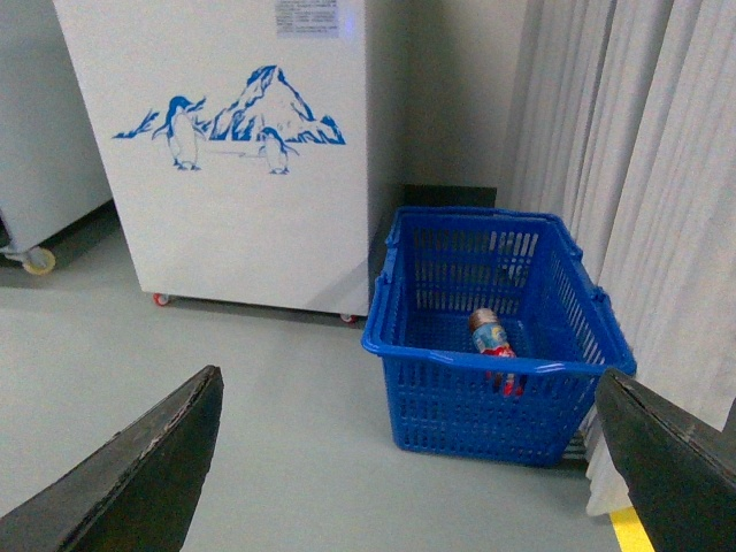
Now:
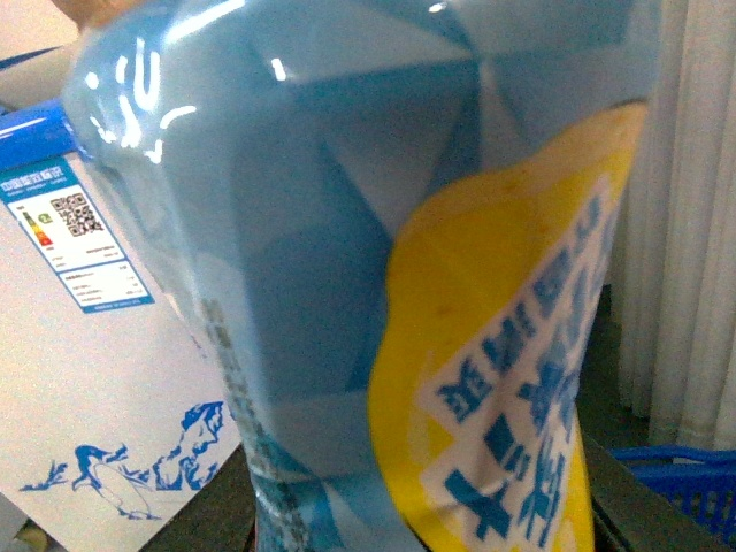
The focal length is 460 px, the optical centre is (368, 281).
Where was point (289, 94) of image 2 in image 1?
out of view
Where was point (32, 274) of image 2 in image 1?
out of view
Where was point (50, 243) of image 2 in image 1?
out of view
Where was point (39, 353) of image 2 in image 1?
out of view
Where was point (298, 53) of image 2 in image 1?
out of view
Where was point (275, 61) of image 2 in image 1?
out of view
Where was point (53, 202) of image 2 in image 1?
out of view
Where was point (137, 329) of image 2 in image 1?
out of view
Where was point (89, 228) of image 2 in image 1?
out of view
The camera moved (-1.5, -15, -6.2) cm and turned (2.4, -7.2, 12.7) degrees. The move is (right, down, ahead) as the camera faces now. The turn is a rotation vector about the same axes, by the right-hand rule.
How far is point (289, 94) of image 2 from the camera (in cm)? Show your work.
In image 1: out of view, so can't triangulate
Depth by eye ≈ 4.7 cm
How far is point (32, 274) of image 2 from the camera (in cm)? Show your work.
In image 1: out of view, so can't triangulate
Depth by eye ≈ 32.1 cm
